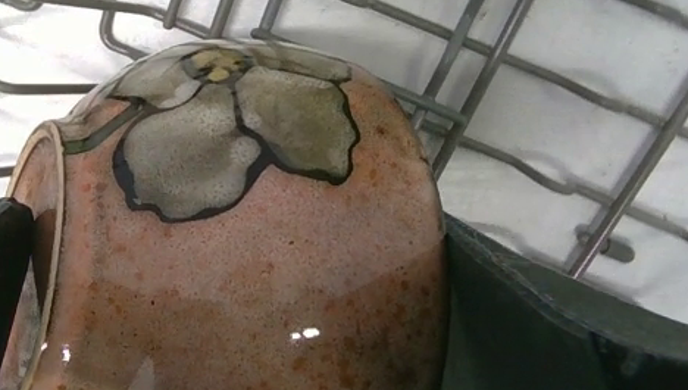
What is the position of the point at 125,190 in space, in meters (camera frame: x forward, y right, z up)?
(0.105, -0.037, 0.001)

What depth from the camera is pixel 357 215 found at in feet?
0.369

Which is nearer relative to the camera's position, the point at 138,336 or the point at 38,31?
the point at 138,336

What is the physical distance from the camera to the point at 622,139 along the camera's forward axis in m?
0.215

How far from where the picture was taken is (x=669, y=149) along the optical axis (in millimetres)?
216

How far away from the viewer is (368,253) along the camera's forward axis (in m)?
0.111

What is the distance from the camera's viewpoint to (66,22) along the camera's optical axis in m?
0.203

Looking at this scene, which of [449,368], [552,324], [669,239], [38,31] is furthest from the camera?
[669,239]

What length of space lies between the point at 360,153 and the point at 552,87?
0.112 meters

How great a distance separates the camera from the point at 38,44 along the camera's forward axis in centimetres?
20.6

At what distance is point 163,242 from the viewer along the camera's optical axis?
0.102m

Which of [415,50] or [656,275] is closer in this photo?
[415,50]

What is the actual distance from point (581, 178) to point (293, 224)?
0.142 metres

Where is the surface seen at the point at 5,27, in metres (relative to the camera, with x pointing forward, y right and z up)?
(0.204, -0.119, 0.059)

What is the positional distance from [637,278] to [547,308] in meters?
0.159

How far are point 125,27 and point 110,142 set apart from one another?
10.8 centimetres

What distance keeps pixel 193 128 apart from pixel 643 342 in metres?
0.074

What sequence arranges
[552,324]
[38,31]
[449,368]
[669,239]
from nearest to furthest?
[552,324], [449,368], [38,31], [669,239]

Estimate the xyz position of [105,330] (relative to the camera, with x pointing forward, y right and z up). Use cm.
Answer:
(10.0, -3.9, -2.2)

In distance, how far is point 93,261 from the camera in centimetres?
10.2

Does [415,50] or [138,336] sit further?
[415,50]

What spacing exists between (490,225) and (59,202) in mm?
155

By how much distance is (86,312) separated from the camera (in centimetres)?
10.1
